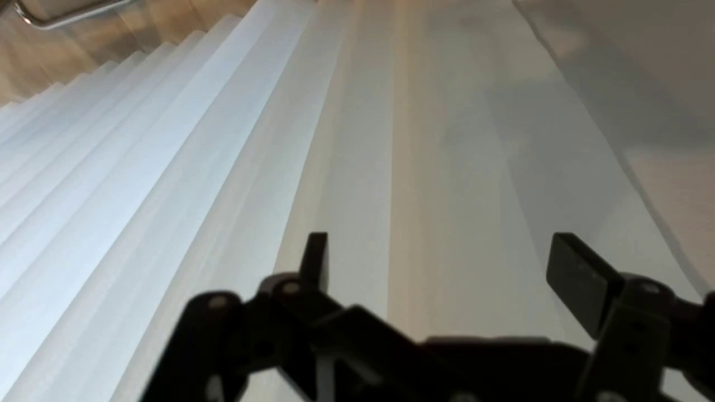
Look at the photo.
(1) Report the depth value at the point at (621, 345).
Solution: Estimated at 8.6 cm.
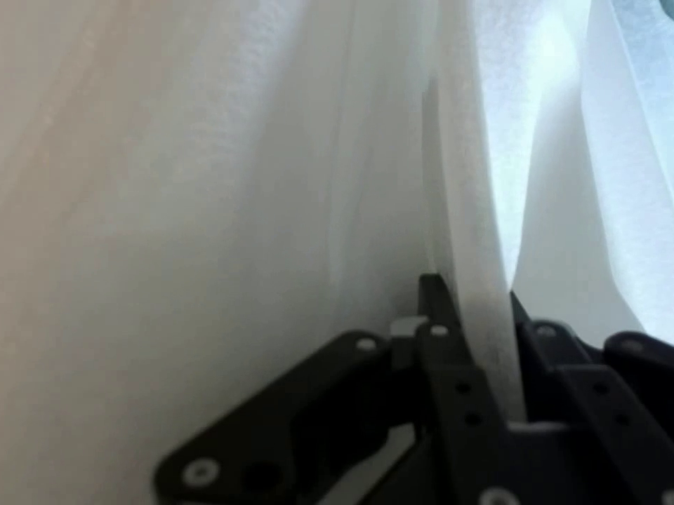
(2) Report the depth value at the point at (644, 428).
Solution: Estimated at 8.4 cm.
